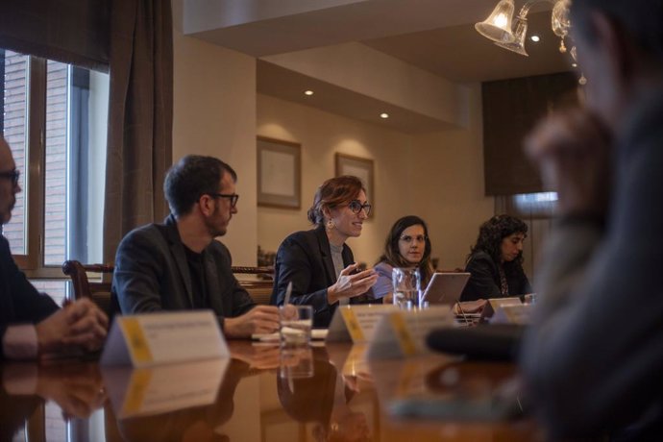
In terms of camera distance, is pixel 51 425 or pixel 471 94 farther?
pixel 471 94

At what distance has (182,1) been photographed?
5750 millimetres

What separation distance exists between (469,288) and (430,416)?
465 cm

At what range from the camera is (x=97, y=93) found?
5.31 meters

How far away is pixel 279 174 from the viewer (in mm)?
7848

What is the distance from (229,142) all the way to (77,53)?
4.50ft

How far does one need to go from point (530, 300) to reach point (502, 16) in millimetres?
1420

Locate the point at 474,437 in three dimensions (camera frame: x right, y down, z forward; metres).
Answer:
(0.18, 0.27, 1.09)

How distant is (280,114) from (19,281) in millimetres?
5881

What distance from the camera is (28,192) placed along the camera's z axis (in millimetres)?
4863

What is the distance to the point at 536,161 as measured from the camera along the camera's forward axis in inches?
30.2

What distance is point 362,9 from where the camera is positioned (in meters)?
5.23

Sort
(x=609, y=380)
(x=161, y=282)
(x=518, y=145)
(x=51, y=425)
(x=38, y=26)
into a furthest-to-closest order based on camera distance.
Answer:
1. (x=518, y=145)
2. (x=38, y=26)
3. (x=161, y=282)
4. (x=51, y=425)
5. (x=609, y=380)

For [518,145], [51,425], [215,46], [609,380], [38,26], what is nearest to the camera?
[609,380]

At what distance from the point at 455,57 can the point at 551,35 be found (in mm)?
1175

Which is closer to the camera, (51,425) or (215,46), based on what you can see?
(51,425)

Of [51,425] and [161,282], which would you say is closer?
[51,425]

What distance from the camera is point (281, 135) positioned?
7977 millimetres

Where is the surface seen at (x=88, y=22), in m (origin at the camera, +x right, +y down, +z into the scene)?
(-1.38, -1.13, 5.02)

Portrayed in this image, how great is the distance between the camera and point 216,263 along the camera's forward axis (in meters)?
2.98

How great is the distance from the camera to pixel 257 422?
3.86 ft

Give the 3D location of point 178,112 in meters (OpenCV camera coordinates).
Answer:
(-0.98, -0.69, 5.62)

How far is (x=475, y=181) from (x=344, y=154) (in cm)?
168
